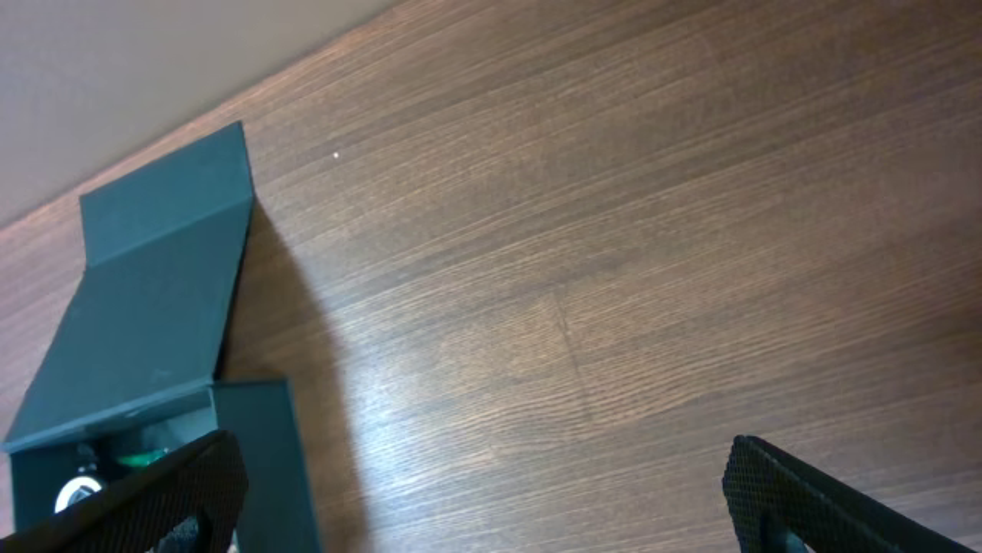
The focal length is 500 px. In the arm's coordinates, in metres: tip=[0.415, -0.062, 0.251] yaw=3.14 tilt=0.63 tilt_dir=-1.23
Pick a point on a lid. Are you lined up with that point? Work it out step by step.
Lid: pixel (131, 358)
Going straight down, the gripper lands at: (577, 384)
Error right in the picture ≈ -0.331 m
Error up in the picture ≈ 0.013 m
Picture right, in the arm's axes = (cos(yaw), sin(yaw)) = (cos(3.14), sin(3.14)) = (-1.000, 0.002)
Picture up, in the arm's axes = (-sin(yaw), cos(yaw)) = (-0.002, -1.000)
Move = error right × picture right + error up × picture up = -0.331 × (-1.000, 0.002) + 0.013 × (-0.002, -1.000) = (0.331, -0.014) m
Goal = tip + move = (0.415, -0.062) + (0.331, -0.014) = (0.746, -0.076) m
Length of the move = √(0.331² + (-0.014)²) = 0.331 m
Lined up (within 0.02 m)? 0.331 ≥ 0.02, so no
